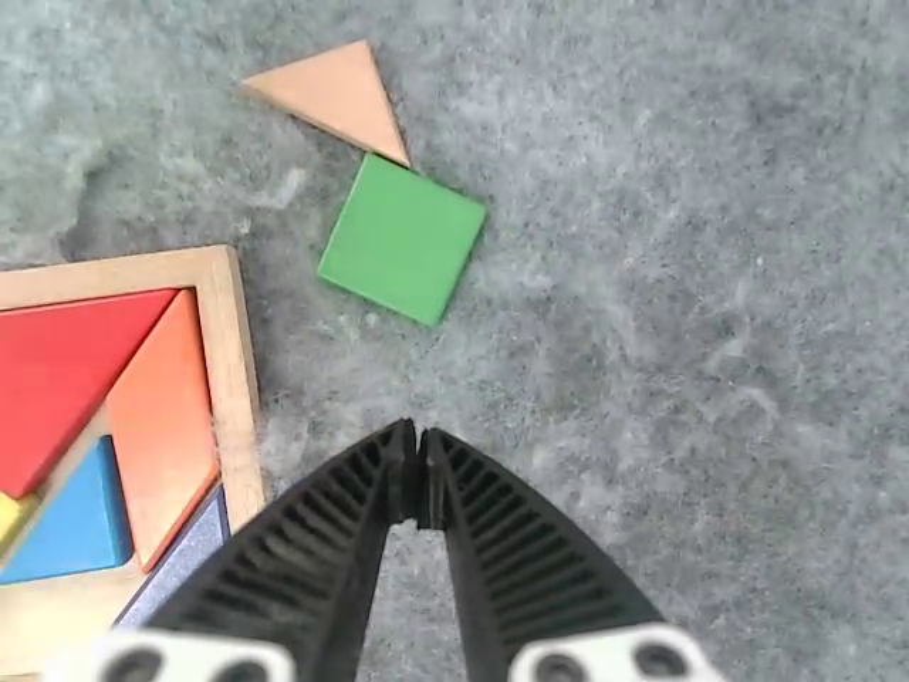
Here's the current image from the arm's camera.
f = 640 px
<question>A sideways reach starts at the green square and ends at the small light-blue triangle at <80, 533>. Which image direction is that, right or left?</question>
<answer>left</answer>
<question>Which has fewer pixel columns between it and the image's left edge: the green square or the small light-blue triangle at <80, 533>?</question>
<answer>the small light-blue triangle</answer>
